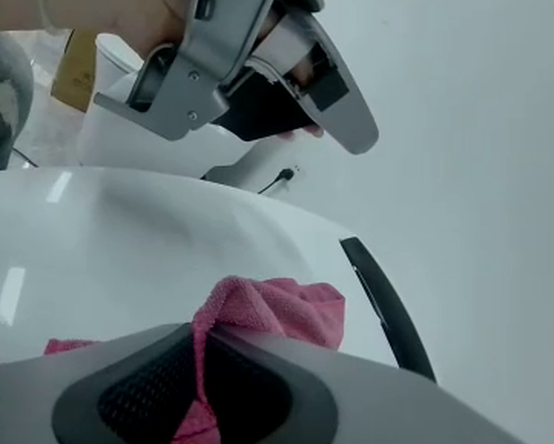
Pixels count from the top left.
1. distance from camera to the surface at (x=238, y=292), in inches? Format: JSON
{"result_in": 4.2}
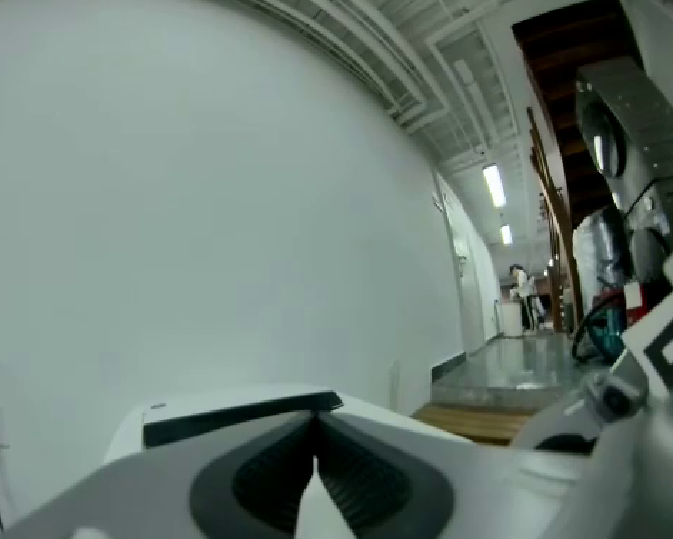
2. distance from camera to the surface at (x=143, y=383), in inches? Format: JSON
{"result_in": 10.9}
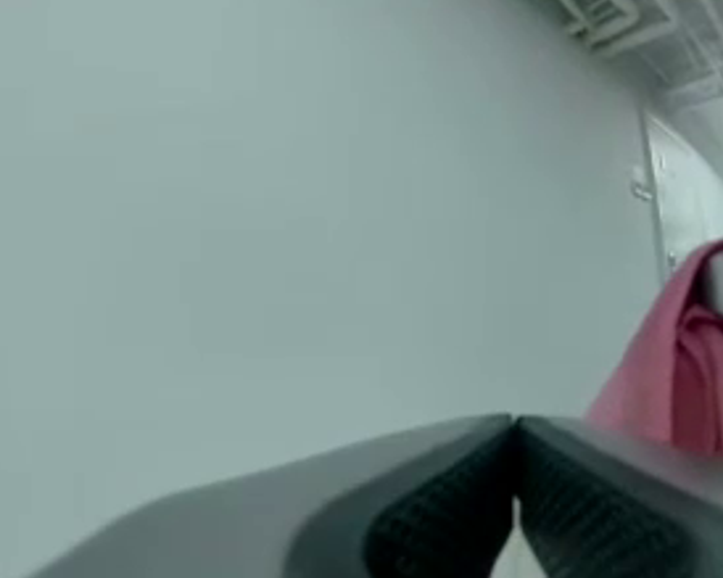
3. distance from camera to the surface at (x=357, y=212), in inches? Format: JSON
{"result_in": 38.0}
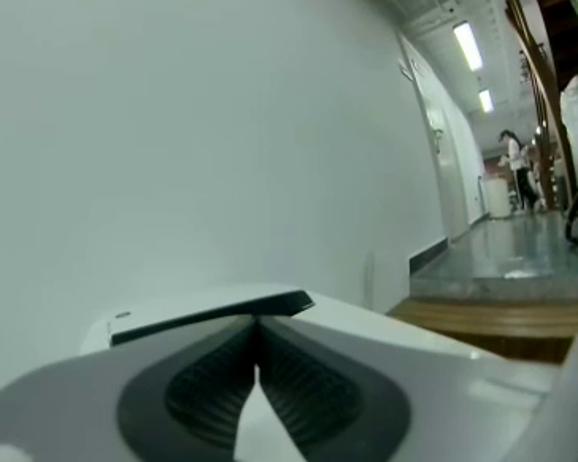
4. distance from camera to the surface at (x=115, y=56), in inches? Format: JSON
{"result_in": 14.4}
